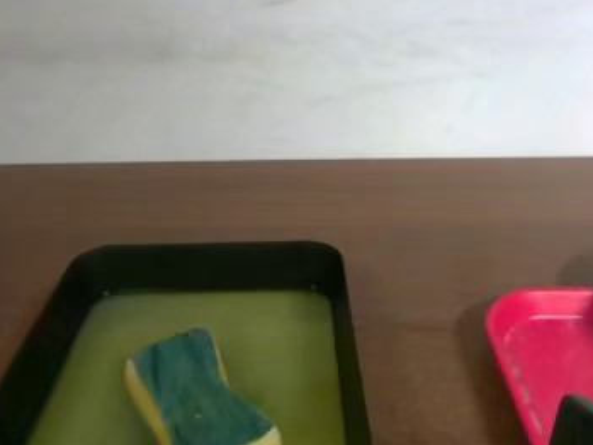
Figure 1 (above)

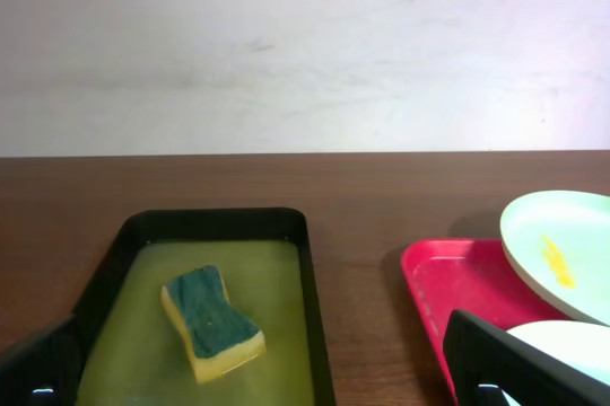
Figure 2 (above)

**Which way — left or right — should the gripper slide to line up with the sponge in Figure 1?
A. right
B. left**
B

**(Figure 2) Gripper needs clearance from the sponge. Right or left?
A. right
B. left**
A

